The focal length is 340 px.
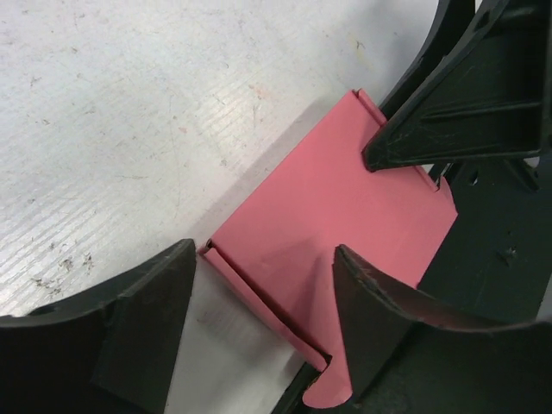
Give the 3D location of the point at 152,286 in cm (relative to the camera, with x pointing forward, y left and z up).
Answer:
(9.8, 3.5, -2.2)

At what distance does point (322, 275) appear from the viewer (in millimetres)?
163

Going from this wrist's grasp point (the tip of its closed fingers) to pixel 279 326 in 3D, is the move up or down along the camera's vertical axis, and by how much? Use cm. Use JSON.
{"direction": "down", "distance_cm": 3.5}

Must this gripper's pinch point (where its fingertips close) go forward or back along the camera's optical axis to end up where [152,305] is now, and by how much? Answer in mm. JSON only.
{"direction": "back", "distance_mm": 51}

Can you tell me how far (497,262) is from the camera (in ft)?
0.871

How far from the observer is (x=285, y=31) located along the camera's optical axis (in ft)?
0.724

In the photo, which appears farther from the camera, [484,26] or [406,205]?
[406,205]

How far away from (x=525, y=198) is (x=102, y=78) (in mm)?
346

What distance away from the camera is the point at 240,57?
20.1 centimetres

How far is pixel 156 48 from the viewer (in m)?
0.179

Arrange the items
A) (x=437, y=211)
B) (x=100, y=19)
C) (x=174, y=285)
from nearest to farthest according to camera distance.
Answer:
(x=174, y=285), (x=100, y=19), (x=437, y=211)

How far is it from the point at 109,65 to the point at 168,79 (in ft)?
0.093

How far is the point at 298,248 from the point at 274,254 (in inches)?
0.48

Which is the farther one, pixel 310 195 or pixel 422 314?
pixel 310 195

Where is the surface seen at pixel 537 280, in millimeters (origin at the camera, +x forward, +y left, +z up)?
(286, -225, -60)

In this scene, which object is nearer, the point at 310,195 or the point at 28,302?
the point at 28,302

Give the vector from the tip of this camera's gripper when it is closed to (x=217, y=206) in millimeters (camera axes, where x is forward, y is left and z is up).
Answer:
(27, 24, 19)

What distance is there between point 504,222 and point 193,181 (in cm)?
25.9

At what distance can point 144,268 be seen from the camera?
10.7 cm

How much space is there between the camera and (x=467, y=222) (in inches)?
10.27

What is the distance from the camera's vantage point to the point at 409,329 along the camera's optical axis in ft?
0.207

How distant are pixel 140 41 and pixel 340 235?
144mm

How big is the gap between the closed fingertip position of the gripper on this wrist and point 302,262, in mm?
22

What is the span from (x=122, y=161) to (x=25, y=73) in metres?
0.056

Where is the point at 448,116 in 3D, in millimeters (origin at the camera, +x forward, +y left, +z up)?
(156, -81, 44)

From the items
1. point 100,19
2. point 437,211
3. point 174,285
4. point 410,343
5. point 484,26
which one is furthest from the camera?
point 437,211

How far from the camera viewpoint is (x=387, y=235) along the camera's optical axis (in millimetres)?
180
